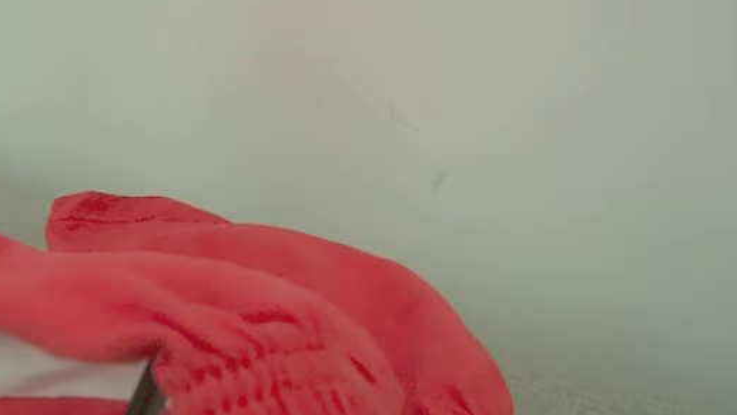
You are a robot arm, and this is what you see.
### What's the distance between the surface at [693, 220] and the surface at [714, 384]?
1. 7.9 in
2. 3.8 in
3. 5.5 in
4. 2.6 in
2. 3.8 in

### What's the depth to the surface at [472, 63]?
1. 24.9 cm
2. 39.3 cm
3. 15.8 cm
2. 39.3 cm

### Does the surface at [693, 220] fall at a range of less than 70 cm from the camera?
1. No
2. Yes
2. Yes

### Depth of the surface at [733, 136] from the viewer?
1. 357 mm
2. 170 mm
1. 357 mm

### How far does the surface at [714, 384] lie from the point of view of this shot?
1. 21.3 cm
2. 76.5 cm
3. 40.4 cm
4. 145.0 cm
3. 40.4 cm

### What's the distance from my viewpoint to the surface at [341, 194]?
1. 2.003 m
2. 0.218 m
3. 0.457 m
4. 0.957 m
3. 0.457 m

